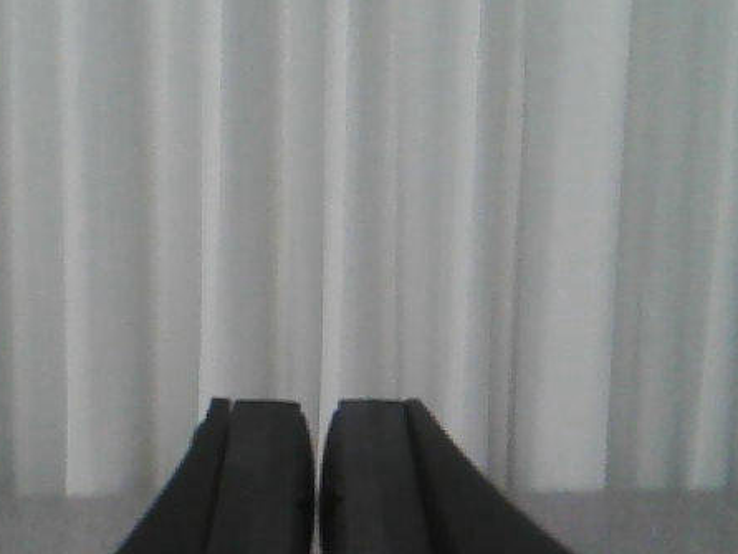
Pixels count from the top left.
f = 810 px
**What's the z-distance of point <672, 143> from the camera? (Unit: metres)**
In camera coordinates, point <672, 143> has a depth of 0.861 m.

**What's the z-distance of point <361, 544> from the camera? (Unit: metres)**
In camera coordinates, point <361, 544> has a depth of 0.087 m.

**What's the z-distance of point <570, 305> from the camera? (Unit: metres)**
In camera coordinates, point <570, 305> has a depth of 0.865 m.

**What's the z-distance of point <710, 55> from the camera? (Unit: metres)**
In camera coordinates, point <710, 55> has a depth of 0.842 m.

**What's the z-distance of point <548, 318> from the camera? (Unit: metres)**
In camera coordinates, point <548, 318> has a depth of 0.872 m.

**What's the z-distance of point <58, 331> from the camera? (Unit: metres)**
In camera coordinates, point <58, 331> has a depth of 0.816 m.

